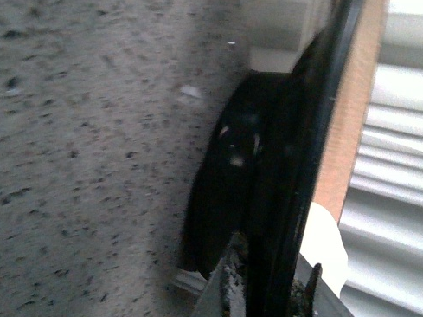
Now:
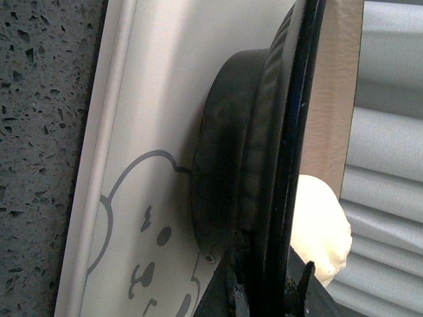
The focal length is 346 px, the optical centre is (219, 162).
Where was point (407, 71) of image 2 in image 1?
[415, 39]
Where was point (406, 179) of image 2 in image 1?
[413, 110]
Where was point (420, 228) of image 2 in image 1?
[422, 140]
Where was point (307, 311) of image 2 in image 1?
on the gripper
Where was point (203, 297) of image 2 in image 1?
on the gripper
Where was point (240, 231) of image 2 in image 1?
on the gripper
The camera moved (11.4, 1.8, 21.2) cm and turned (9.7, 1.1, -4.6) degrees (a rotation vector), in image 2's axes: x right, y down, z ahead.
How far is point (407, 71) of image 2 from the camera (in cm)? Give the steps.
Same point in image 1: (415, 39)
Lens distortion: small
With the camera's turn undone = (415, 39) rotated by (-9.7, -1.1, 4.6) degrees = (405, 117)
Disparity in y = 117 - 71 = 46 px
Pixels from centre = 117 - 162 = -45 px
Depth = (focal length · move down - pixels from centre · move ahead) / disparity = (346 · 1.8 - (-45) · 21.2) / 46 = (622.8 - (-954)) / 46 = 1576.8 / 46 = 34.3 cm
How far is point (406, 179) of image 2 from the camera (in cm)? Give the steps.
Same point in image 1: (413, 110)
Lens distortion: small
With the camera's turn undone = (413, 110) rotated by (-9.7, -1.1, 4.6) degrees = (404, 184)
Disparity in y = 184 - 179 = 5 px, too small to triangulate
Depth by eye ≈ 34.0 cm
